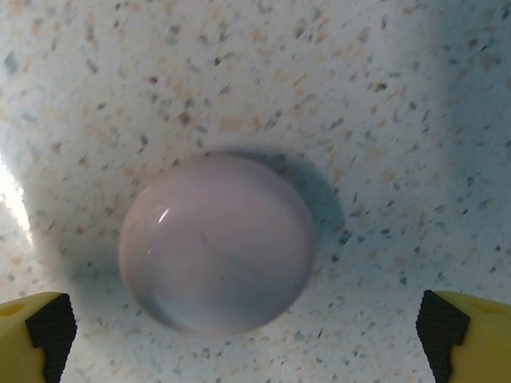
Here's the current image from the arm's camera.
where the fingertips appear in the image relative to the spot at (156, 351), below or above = above
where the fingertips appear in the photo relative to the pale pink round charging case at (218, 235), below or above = below
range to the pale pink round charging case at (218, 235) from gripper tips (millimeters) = 24
